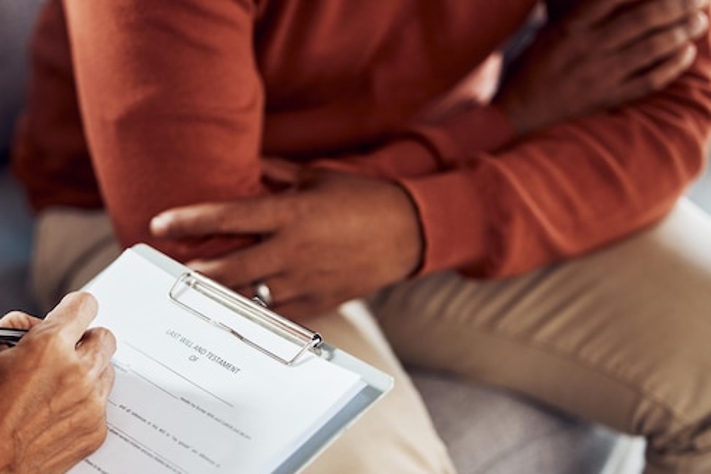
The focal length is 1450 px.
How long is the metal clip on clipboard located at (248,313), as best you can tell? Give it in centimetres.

11.0 centimetres

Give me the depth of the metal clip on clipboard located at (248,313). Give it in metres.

1.036 metres

